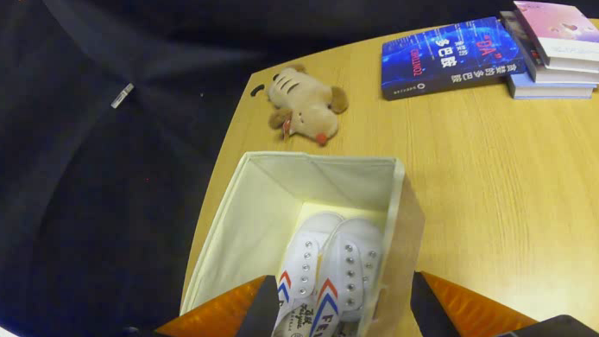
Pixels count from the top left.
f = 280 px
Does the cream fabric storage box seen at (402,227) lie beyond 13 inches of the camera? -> No
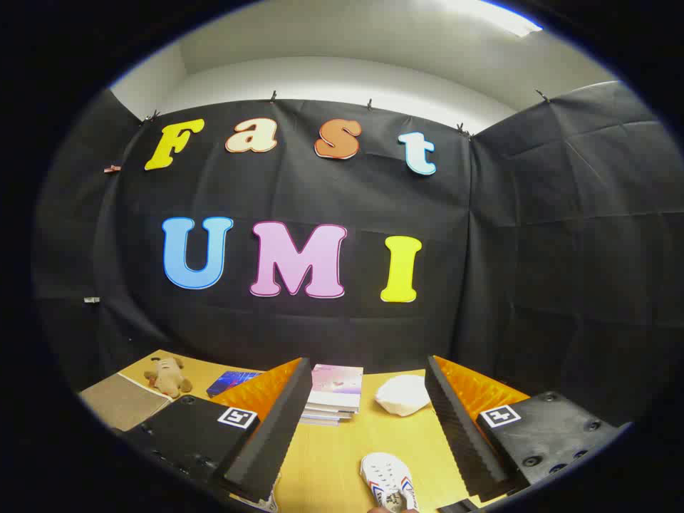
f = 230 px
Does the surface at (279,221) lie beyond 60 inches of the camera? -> No
